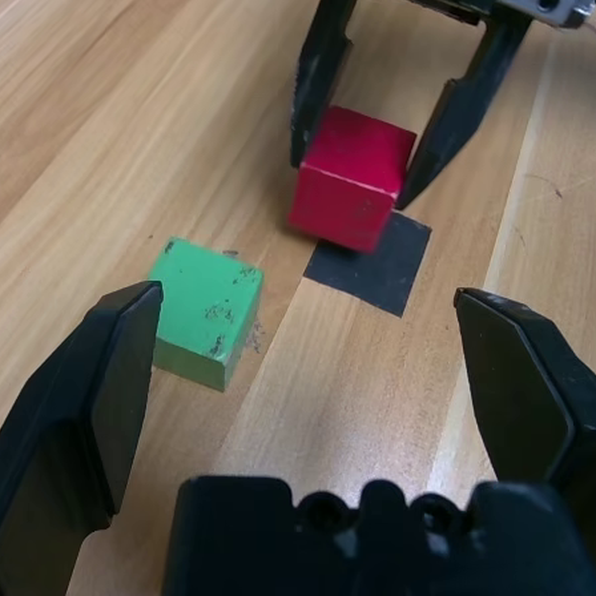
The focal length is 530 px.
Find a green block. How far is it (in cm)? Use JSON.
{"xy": [204, 311], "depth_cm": 18.5}
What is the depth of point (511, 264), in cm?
24.9
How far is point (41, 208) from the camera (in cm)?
24.2
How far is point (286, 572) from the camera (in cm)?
5.4
